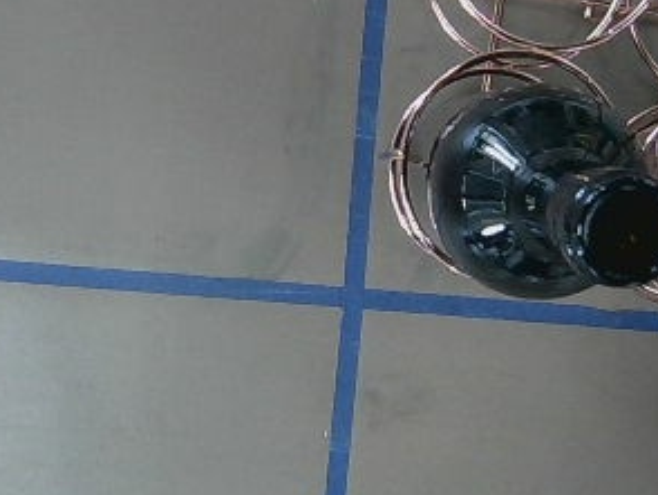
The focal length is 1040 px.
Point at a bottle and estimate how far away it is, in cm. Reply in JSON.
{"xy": [567, 234], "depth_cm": 24.5}
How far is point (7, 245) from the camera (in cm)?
48.4
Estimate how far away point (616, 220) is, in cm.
23.9
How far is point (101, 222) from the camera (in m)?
0.485
